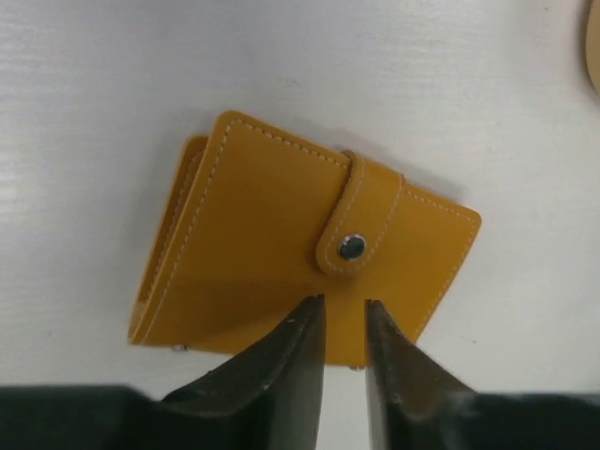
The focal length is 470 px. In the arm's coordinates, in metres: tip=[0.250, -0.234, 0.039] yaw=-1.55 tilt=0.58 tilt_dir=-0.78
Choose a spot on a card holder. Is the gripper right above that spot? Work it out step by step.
Card holder: at (298, 222)
Spot straight below the gripper: (330, 285)
Offset right in the image ≈ -0.009 m
Offset up in the image ≈ 0.025 m
Image right, in the arm's axes = (cos(yaw), sin(yaw)) = (cos(-1.55), sin(-1.55)) = (0.021, -1.000)
Image up, in the arm's axes = (-sin(yaw), cos(yaw)) = (1.000, 0.021)
Move = offset right × image right + offset up × image up = -0.009 × (0.021, -1.000) + 0.025 × (1.000, 0.021) = (0.025, 0.010) m
Goal = tip + move = (0.250, -0.234) + (0.025, 0.010) = (0.275, -0.224) m
Length of the move = √(0.025² + 0.010²) = 0.027 m
Lined up (within 0.02 m)? 0.027 ≥ 0.02, so no
